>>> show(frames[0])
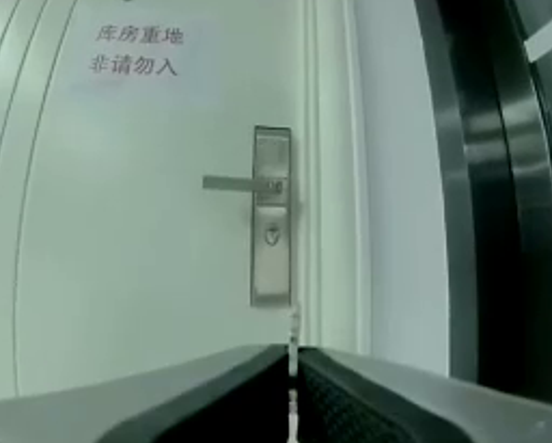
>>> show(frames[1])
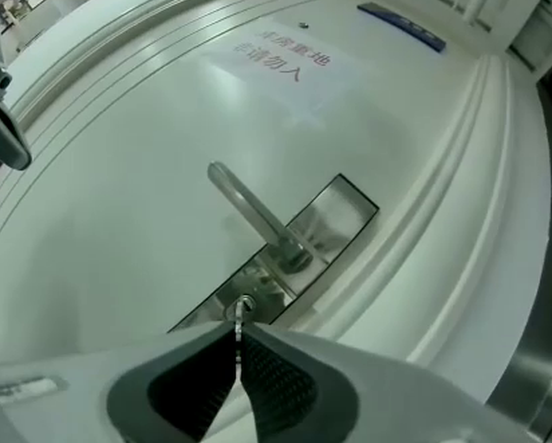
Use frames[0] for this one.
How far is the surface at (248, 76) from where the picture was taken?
Depth: 24 inches.
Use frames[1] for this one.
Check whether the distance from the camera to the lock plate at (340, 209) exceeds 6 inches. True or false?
true
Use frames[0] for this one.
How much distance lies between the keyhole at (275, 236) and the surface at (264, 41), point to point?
roughly 16 inches
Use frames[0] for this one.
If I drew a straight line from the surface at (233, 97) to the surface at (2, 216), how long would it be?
It comes to 19 inches.
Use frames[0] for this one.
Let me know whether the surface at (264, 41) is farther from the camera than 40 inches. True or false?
false
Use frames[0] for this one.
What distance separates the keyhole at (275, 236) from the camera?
23 inches or so.
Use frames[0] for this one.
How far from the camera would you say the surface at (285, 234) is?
Maybe 23 inches.
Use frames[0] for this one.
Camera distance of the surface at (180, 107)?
Estimated at 23 inches.
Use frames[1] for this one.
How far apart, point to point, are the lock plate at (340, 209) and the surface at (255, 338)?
About 8 inches, straight-line.
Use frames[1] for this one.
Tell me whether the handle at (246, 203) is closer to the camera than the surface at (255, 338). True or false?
false
